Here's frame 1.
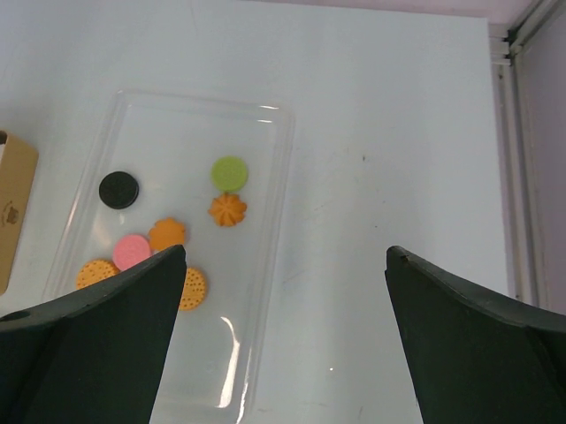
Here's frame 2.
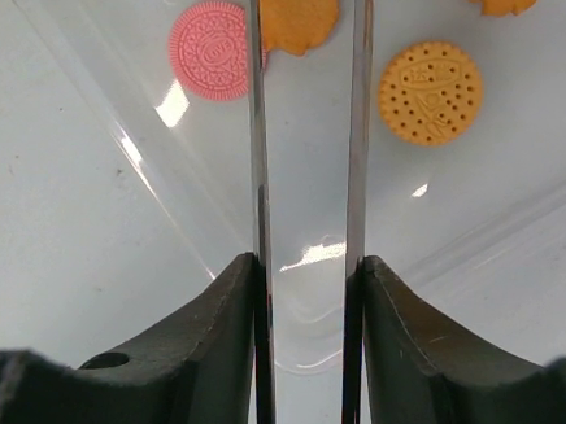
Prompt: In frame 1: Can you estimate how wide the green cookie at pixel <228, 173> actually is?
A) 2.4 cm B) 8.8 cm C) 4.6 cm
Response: C

